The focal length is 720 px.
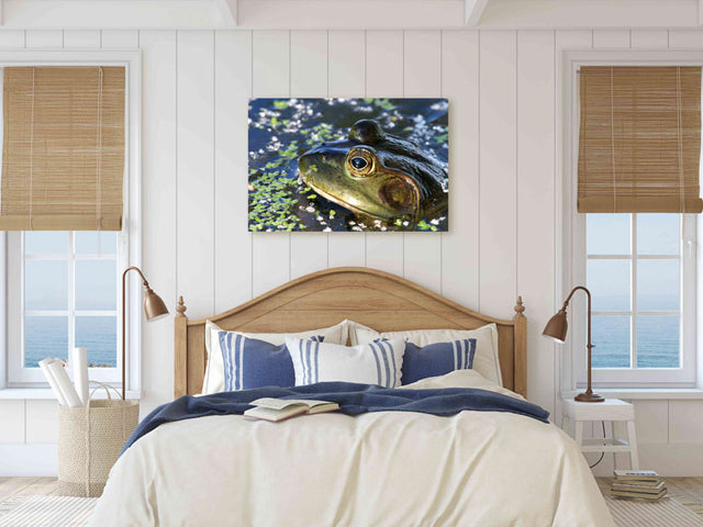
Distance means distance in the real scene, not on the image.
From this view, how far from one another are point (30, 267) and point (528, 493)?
10.8 feet

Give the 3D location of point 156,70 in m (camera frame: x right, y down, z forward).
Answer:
(-1.15, -1.13, 4.23)

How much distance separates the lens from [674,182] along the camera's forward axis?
423 centimetres

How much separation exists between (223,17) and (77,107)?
40.0 inches

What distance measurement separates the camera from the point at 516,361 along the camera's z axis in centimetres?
412

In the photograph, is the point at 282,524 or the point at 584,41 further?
the point at 584,41

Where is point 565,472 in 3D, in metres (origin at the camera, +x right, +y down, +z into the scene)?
(0.74, 0.72, 2.49)

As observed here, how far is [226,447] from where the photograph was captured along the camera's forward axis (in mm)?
2562

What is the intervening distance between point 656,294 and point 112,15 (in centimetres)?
362

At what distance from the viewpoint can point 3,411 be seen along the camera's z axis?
165 inches

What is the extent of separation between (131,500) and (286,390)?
0.85 meters

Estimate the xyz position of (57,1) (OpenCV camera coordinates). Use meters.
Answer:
(-1.70, -1.52, 4.18)

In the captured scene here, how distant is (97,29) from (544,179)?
2.76 meters

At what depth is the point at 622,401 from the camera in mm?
4006

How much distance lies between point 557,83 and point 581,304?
4.30 feet

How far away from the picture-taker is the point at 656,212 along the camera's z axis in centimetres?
423

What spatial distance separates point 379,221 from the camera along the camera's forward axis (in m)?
4.22

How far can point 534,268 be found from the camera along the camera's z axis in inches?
166

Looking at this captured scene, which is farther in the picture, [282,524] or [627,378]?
[627,378]

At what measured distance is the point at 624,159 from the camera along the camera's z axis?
167 inches
